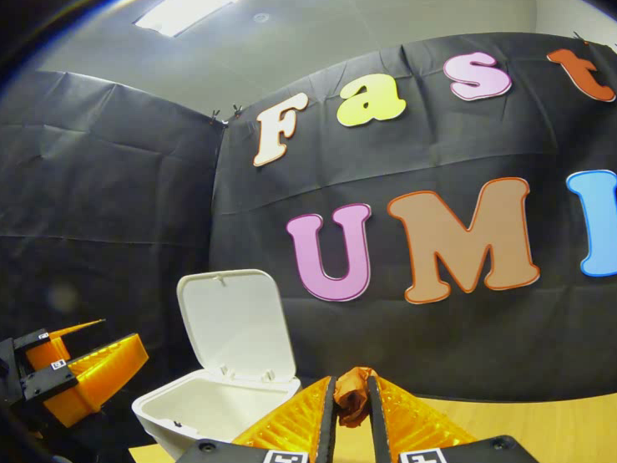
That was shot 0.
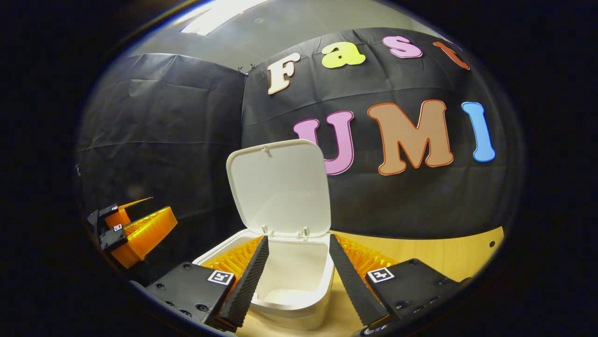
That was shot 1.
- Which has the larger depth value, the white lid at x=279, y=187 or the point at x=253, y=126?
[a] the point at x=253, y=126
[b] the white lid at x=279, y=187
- [a]
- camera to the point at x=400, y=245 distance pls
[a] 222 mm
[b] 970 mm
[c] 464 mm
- [c]
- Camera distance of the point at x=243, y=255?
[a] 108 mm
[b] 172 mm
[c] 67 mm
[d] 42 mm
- [a]
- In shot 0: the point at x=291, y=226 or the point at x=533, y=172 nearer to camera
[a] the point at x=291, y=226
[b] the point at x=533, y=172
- [b]
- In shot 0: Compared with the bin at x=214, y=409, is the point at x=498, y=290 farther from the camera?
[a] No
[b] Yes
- [b]
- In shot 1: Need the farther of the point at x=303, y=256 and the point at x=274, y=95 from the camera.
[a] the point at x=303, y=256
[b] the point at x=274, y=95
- [b]
